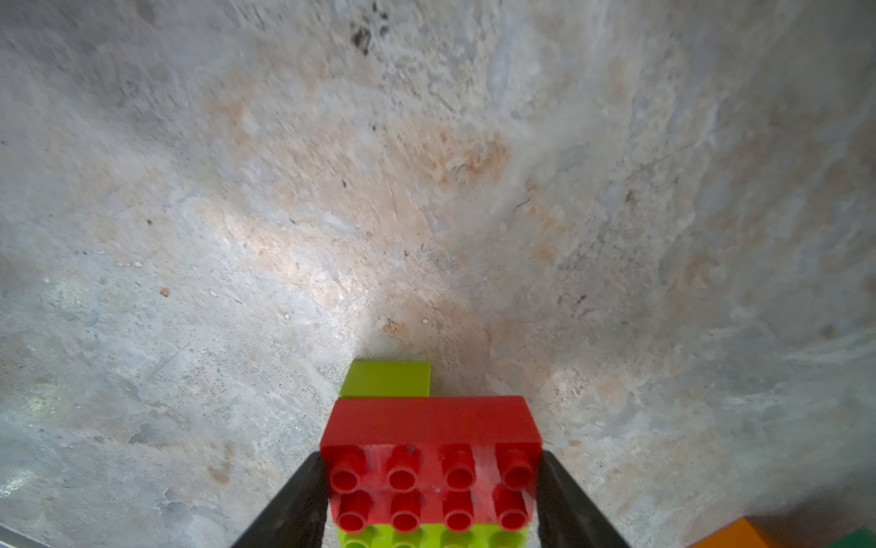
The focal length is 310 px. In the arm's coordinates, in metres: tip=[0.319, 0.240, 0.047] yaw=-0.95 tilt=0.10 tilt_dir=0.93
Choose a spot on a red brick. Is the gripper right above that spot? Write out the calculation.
Red brick: pixel (429, 423)
Going straight down, the gripper lands at: (427, 464)
Error right in the picture ~ 0.000 m
Error up in the picture ~ 0.016 m
Picture right, in the arm's axes = (cos(yaw), sin(yaw)) = (cos(-0.95), sin(-0.95)) = (0.582, -0.813)
Picture up, in the arm's axes = (-sin(yaw), cos(yaw)) = (0.813, 0.582)
Move = error right * picture right + error up * picture up = 0.000 * (0.582, -0.813) + 0.016 * (0.813, 0.582) = (0.013, 0.009) m
Goal = tip + move = (0.319, 0.240) + (0.013, 0.009) = (0.332, 0.249) m
Distance to move = sqrt(0.013**2 + 0.009**2) = 0.016 m
Lined up (within 0.02 m)? 0.016 < 0.02, so yes
